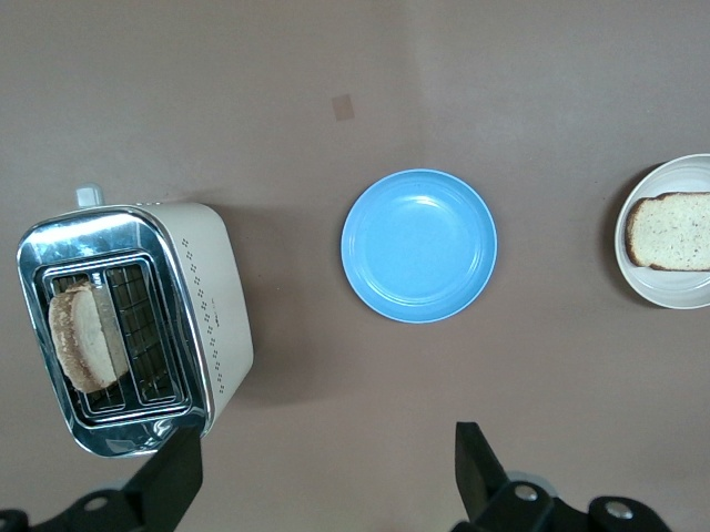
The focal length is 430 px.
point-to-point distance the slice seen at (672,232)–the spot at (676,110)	15 cm
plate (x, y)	(665,290)
